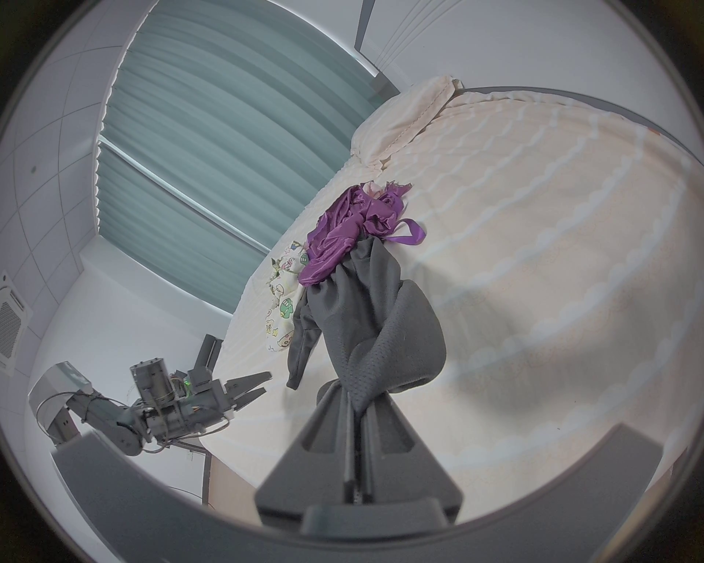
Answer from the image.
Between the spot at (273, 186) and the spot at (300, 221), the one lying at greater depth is the spot at (273, 186).
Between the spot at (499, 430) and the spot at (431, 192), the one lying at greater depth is the spot at (431, 192).
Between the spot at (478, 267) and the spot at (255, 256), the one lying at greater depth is the spot at (255, 256).
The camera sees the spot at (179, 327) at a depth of 85 inches.
